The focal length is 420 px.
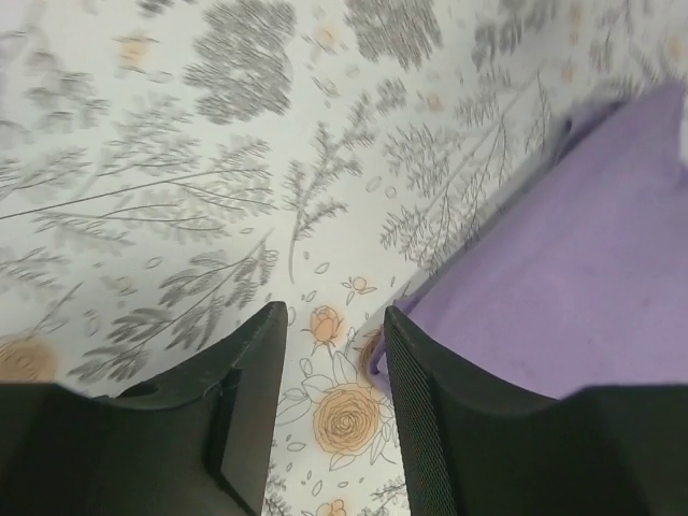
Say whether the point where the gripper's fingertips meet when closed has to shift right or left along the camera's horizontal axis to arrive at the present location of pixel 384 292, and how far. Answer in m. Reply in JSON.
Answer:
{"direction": "right", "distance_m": 0.029}

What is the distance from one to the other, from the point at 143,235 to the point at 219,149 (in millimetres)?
56

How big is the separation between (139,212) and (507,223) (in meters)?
0.199

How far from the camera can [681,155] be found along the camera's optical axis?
0.285 metres

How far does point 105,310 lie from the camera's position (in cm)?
19.6

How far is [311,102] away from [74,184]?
0.122m

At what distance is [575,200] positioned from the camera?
0.256m

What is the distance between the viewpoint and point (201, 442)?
61 millimetres

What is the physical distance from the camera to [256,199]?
21.7 centimetres

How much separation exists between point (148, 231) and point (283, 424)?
0.120 meters

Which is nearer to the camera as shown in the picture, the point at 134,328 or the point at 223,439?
the point at 223,439

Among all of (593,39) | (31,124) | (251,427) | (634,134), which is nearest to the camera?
(251,427)

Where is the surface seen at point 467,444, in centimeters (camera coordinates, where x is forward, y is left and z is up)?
(5.4, -1.7, -2.4)

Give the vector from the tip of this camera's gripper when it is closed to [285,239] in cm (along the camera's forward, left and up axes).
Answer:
(7.3, 2.5, 3.0)

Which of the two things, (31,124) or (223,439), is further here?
(31,124)

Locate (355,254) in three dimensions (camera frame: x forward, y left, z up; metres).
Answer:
(0.235, -0.011, 0.004)

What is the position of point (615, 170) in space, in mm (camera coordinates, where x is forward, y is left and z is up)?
(264, -177, 58)

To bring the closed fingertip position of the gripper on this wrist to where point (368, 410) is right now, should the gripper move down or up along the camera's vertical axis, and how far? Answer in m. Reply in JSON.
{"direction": "down", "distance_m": 0.066}

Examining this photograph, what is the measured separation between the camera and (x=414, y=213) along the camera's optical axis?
0.808 feet

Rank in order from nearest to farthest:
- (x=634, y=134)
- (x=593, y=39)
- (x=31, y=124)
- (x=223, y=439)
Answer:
1. (x=223, y=439)
2. (x=31, y=124)
3. (x=634, y=134)
4. (x=593, y=39)

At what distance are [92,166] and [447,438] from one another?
0.646 feet

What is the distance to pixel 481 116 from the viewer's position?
10.23 inches

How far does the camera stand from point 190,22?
206mm

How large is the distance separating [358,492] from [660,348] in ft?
0.730

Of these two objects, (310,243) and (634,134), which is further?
(634,134)

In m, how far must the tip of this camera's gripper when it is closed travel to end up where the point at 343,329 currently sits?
0.087

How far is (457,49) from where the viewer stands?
0.254 metres
